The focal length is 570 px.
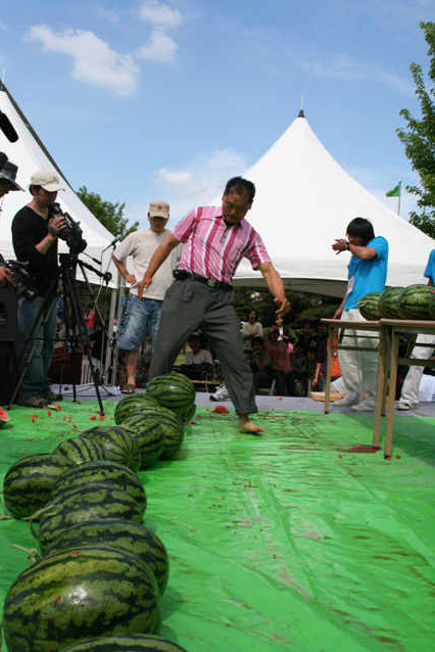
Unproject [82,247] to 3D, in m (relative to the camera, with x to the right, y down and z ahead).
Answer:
(-1.17, -0.67, 4.96)

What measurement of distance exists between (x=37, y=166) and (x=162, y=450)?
7.56 metres

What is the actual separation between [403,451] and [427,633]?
2.66 metres

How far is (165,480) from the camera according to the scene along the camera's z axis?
9.39 ft

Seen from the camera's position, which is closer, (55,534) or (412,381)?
(55,534)

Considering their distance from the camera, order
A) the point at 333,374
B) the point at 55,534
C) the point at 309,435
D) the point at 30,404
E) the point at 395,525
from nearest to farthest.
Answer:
the point at 55,534 < the point at 395,525 < the point at 309,435 < the point at 30,404 < the point at 333,374

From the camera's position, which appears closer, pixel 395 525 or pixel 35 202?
pixel 395 525

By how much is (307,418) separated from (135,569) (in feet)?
14.1

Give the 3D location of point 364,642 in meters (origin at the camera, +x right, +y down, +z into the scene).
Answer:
(0.36, 0.78, 1.41)

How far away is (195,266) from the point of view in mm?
4430

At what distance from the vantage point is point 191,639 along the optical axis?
4.55 ft

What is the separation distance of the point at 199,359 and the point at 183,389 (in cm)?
504

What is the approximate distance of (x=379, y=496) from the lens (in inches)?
109

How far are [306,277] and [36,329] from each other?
13.9 feet

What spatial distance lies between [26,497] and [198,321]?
239 centimetres

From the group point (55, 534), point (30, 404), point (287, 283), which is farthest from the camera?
point (287, 283)

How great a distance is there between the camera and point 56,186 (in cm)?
514

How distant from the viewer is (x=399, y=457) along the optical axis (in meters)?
3.78

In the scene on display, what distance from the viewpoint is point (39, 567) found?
120cm

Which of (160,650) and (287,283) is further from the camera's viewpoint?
(287,283)

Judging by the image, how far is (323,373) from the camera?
9728mm

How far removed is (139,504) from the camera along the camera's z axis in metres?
2.04

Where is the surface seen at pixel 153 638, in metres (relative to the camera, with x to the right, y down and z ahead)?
(-0.11, 0.55, 1.02)
